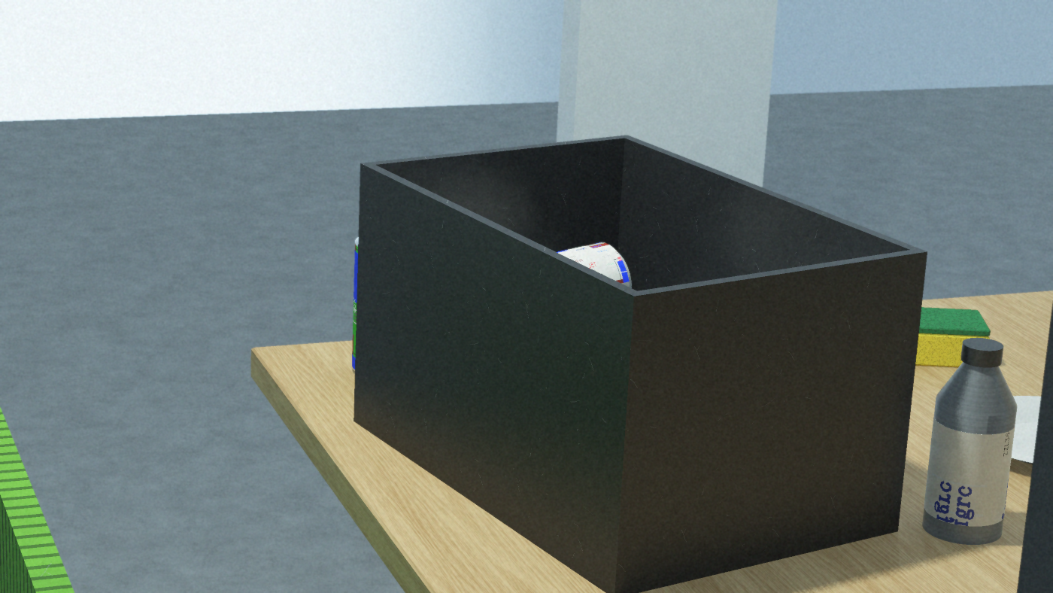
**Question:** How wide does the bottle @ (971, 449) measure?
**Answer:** Roughly 0.06 m

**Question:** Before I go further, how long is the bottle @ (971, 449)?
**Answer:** Roughly 0.16 m

